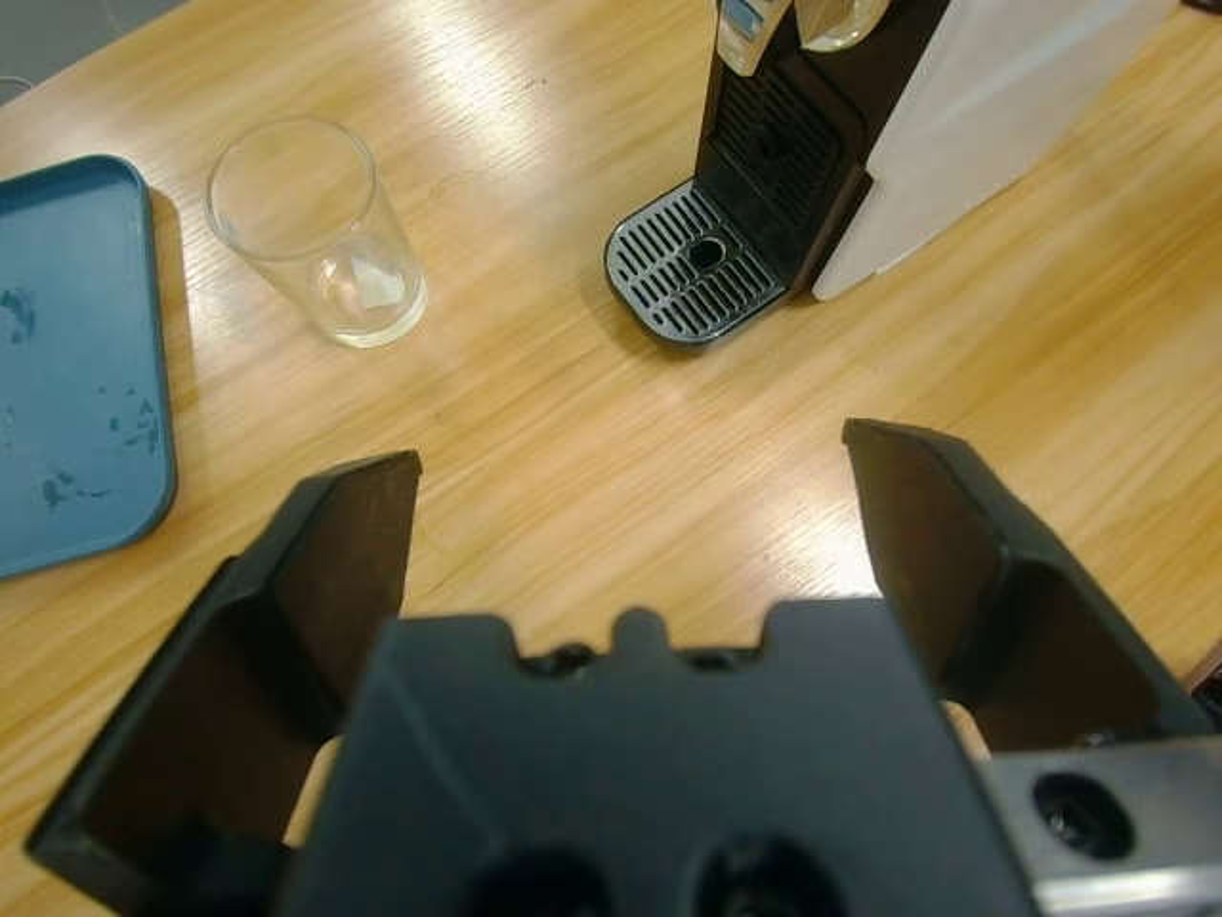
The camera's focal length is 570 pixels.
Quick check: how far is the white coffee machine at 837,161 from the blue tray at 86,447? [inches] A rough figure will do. 15 inches
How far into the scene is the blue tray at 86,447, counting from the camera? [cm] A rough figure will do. 29 centimeters
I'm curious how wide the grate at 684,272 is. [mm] 70 millimeters
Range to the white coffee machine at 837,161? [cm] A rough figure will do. 22 centimeters
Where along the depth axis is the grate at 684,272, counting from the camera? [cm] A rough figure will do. 30 centimeters
